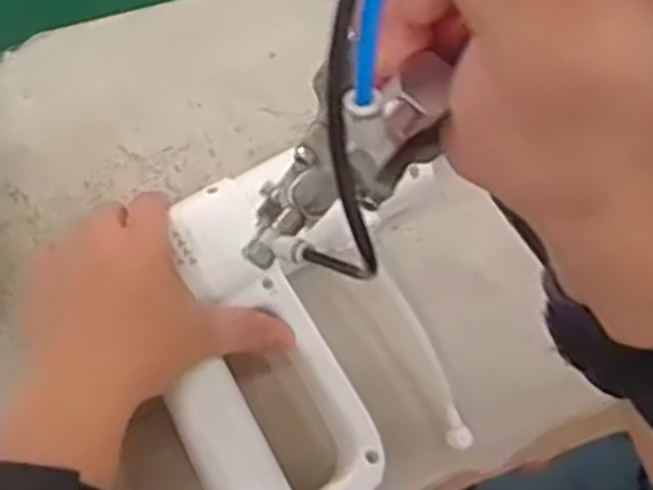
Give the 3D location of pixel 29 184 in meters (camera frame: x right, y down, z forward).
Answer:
(-0.188, -0.038, 0.494)

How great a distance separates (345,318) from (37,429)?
19.7 centimetres

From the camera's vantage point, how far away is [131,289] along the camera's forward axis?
39.2 cm

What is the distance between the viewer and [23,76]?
512 millimetres

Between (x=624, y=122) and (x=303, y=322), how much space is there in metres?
0.278

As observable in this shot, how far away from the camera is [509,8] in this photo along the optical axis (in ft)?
0.524

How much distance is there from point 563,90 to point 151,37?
416 millimetres

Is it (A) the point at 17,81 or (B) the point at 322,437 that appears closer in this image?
(B) the point at 322,437

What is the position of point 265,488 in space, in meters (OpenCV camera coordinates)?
(-0.031, 0.116, 0.406)

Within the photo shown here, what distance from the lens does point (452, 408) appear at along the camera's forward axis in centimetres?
46.7

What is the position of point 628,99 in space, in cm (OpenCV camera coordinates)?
(5.8, -2.9, 17.2)

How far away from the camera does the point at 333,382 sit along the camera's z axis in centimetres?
42.8

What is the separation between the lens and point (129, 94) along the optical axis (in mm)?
521

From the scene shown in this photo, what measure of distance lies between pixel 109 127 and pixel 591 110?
0.396m

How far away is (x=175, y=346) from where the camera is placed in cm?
39.9

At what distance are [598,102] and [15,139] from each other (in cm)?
41.9

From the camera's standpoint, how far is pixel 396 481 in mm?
470

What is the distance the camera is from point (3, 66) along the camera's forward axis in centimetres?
51.5

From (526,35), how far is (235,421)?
0.298 metres
